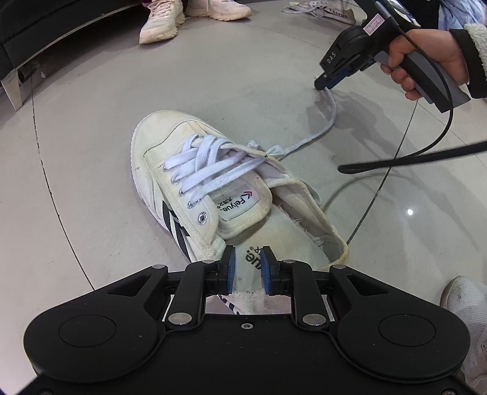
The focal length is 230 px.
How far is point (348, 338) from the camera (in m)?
0.05
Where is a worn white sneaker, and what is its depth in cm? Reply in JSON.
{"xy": [215, 192], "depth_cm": 18.6}
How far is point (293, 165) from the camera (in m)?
0.25
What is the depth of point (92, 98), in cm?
32.7
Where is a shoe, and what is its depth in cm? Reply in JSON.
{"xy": [166, 15], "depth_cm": 40.0}
